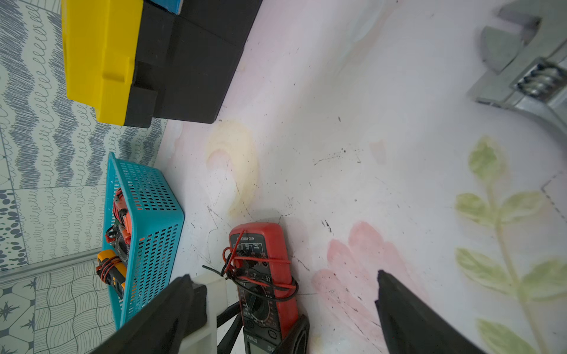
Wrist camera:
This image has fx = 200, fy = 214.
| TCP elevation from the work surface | 120 millimeters |
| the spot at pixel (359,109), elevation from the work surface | 0 millimeters |
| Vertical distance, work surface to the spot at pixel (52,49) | 191 millimeters |
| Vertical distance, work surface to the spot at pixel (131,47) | 136 millimeters |
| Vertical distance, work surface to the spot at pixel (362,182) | 0 millimeters |
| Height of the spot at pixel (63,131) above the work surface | 180 millimeters |
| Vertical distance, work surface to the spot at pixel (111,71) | 149 millimeters |
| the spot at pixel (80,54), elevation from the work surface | 172 millimeters |
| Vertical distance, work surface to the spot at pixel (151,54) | 118 millimeters |
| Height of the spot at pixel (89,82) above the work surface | 165 millimeters |
